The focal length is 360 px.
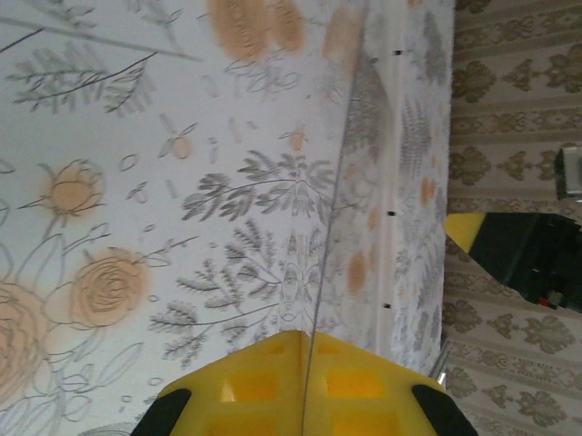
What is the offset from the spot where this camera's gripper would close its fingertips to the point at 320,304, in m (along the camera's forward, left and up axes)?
(0.171, -0.018, -0.030)

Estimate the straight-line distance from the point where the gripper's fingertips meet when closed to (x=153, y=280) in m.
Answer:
0.08

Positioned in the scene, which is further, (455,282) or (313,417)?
(455,282)

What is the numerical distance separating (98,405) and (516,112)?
654mm

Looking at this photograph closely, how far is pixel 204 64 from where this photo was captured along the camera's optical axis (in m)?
0.16

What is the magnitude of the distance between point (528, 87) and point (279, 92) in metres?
0.52

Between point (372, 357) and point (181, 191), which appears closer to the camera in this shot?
point (372, 357)

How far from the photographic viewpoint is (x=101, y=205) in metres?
0.13

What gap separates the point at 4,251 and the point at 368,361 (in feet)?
0.36

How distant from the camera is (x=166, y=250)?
0.499 feet

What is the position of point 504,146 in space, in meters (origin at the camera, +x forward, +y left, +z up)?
(0.580, -0.347, 0.119)

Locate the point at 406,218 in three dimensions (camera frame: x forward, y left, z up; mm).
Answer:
(417, -132, 0)

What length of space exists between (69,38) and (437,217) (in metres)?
0.52

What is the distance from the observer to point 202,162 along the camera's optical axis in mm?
164

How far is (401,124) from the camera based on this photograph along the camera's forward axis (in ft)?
1.25

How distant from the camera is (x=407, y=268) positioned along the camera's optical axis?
1.437ft

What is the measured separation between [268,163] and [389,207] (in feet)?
0.66

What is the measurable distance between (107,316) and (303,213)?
135 millimetres

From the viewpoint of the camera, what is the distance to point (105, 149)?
0.13 meters

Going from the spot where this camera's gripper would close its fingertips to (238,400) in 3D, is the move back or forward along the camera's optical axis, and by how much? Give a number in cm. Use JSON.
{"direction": "back", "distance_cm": 2.2}

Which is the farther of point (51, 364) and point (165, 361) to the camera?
point (165, 361)

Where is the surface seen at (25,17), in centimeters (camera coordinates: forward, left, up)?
(10.5, 8.1, 6.0)

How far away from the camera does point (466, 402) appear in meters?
0.69

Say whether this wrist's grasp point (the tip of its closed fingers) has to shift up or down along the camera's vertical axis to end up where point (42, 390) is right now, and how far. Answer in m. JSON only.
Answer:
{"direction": "down", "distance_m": 0.023}

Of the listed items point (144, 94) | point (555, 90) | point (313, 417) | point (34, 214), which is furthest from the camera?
point (555, 90)

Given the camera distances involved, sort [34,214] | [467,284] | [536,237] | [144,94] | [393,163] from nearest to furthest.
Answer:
[34,214], [144,94], [536,237], [393,163], [467,284]

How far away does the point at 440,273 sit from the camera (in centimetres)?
58.6
